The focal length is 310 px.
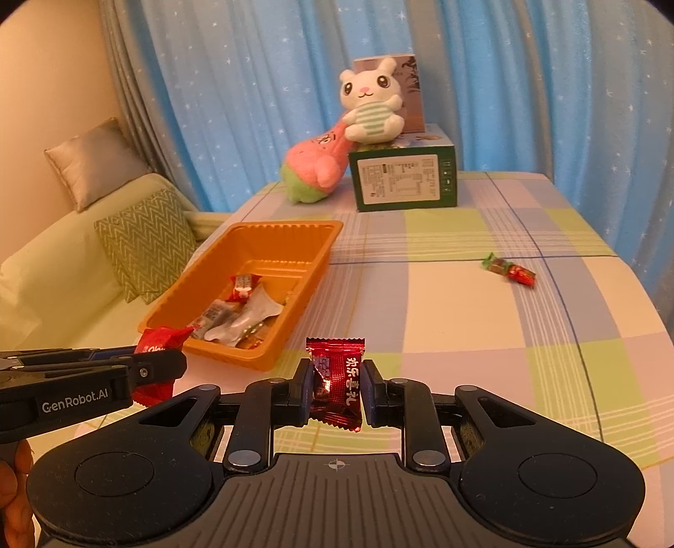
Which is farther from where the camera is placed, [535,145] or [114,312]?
[114,312]

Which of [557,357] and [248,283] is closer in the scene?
[557,357]

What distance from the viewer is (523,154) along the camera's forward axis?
2.351 ft

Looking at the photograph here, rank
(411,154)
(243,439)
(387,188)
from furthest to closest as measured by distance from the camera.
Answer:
1. (387,188)
2. (411,154)
3. (243,439)

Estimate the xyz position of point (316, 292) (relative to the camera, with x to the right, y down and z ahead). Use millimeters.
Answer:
(-29, 1, 468)

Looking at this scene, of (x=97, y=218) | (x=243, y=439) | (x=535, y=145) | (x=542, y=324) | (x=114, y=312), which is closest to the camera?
(x=243, y=439)

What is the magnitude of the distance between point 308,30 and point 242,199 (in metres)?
0.827

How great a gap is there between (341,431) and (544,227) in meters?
0.496

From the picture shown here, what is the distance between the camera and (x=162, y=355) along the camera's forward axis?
0.536ft

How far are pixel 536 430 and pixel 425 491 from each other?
0.035m

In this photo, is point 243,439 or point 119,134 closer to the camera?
point 243,439

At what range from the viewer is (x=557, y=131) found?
0.616 metres

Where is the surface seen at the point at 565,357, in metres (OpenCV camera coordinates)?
(0.265, 0.076, 0.288)

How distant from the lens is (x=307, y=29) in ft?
2.399

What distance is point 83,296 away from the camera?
104.0 cm

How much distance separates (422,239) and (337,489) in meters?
0.505

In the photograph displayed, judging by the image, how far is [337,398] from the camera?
0.445 feet

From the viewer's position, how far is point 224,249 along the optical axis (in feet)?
1.702

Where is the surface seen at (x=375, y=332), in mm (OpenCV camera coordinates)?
(48, 51, 386)

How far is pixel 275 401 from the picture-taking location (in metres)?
0.090

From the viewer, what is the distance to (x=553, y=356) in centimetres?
29.5

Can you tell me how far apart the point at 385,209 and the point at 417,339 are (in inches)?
13.42

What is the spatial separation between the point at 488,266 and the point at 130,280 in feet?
4.306
